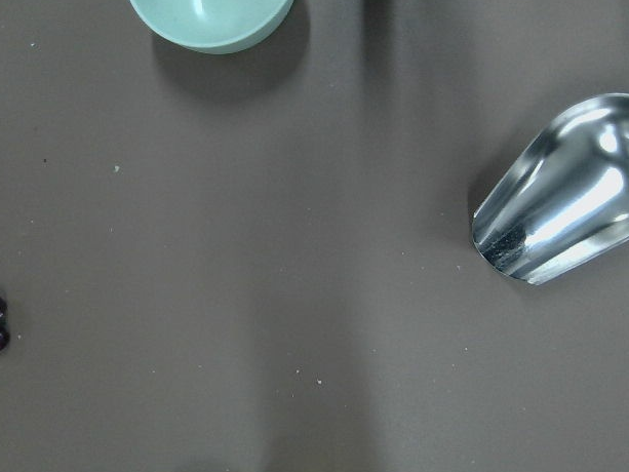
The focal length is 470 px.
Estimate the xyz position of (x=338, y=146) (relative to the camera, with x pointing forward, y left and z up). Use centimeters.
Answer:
(38.0, -1.9, 7.2)

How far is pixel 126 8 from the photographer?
1.334 ft

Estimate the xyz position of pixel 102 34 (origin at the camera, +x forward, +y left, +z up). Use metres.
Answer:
(0.410, 0.183, 0.174)

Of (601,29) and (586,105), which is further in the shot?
(601,29)

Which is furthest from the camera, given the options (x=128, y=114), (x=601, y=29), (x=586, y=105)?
(x=128, y=114)

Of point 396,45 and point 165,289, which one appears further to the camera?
point 165,289

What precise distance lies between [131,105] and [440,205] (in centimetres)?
27.1

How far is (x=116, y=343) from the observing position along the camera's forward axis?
1.332 ft

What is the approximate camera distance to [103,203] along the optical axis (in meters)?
0.41

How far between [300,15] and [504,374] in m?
0.33

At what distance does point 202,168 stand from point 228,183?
0.03 metres

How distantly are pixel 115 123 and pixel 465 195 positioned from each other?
11.70 inches

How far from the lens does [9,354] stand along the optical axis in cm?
42.1

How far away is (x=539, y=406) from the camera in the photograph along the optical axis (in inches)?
14.01

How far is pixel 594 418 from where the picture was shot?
1.148ft

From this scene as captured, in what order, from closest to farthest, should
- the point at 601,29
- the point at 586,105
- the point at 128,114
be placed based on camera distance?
the point at 586,105 → the point at 601,29 → the point at 128,114

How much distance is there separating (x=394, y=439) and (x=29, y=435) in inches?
12.41

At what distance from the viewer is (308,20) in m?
0.38

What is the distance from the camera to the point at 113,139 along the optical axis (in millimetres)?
408

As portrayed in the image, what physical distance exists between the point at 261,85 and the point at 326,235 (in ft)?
0.44

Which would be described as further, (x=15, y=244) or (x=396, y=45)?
(x=15, y=244)

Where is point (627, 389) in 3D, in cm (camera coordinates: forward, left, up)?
(34.7, -23.1, -11.3)

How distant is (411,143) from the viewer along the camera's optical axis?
371 millimetres
